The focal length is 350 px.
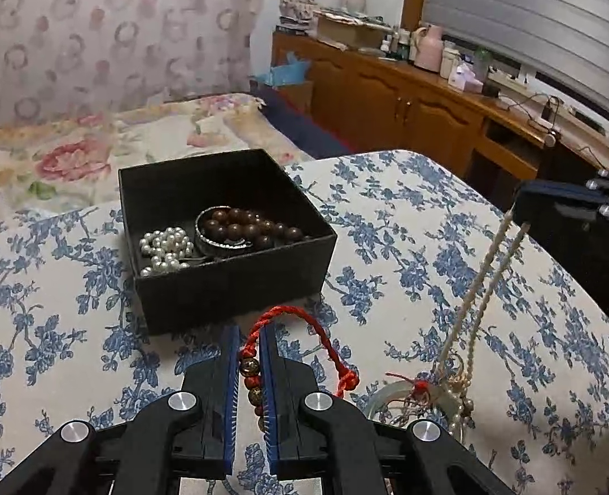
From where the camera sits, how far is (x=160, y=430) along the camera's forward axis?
0.210 feet

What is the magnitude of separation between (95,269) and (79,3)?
75.38 inches

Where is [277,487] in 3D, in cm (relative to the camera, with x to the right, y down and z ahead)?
(-0.9, 12.6, 15.1)

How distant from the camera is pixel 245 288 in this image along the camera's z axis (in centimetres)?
21.4

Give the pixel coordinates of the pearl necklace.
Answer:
(469,299)

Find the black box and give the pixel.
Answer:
[227,284]

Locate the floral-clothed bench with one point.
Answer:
[23,315]

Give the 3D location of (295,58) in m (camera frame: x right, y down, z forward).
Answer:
(-0.020, -1.160, 1.920)

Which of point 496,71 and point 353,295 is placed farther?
point 496,71

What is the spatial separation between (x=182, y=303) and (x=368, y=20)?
6.169ft

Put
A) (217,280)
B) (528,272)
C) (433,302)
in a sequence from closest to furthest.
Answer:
(217,280)
(433,302)
(528,272)

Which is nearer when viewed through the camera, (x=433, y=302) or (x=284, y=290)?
(x=284, y=290)

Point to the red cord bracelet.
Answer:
(309, 343)

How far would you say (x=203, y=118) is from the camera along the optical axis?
118.7 cm

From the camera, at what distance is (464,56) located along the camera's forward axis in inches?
57.83

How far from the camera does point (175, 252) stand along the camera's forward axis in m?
0.246

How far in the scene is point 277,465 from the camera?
0.219 feet

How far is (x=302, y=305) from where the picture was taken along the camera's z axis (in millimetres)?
249

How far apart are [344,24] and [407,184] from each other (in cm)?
157.3

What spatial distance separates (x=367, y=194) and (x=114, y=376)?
1.005ft

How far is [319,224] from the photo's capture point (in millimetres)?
237
